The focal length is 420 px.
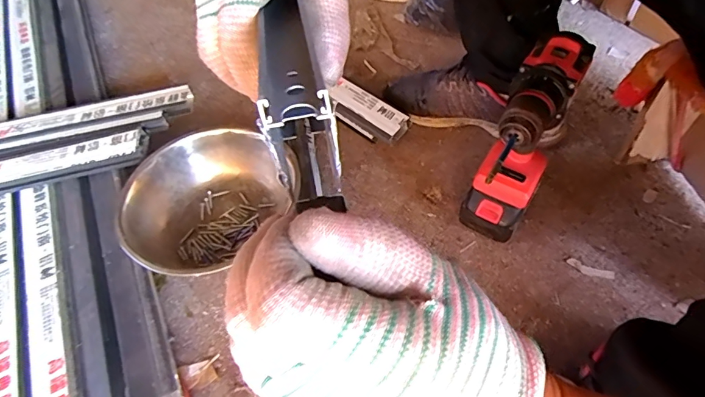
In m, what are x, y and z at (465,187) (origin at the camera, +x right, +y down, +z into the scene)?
(0.167, -0.016, 0.627)

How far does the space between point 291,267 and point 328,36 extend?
0.524 ft

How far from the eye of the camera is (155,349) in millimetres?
458

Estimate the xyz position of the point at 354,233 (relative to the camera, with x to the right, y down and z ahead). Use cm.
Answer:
(0.1, 1.2, 14.5)

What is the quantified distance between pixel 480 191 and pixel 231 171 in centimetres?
36.0

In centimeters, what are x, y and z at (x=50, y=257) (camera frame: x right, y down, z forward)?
(-39.5, 7.7, 55.2)

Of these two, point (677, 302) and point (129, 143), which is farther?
point (129, 143)

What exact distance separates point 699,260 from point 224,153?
0.65m

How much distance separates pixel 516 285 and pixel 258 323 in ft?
1.57

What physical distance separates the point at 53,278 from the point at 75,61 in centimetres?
47.2

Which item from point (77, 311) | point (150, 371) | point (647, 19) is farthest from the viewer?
point (647, 19)

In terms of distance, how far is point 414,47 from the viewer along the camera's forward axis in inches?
32.48

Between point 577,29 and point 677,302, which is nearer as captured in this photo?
point 677,302

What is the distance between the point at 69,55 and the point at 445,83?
707 millimetres

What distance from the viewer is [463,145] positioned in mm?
681

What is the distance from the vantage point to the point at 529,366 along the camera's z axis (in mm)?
166

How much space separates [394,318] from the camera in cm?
13.5

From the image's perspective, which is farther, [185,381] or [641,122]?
[641,122]

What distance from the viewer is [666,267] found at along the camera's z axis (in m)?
0.54

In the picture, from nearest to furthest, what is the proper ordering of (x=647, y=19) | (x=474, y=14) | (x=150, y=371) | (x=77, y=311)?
1. (x=150, y=371)
2. (x=77, y=311)
3. (x=474, y=14)
4. (x=647, y=19)

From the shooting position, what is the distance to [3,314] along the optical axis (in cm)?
50.4

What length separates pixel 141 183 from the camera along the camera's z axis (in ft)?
1.91

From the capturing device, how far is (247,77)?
0.24m
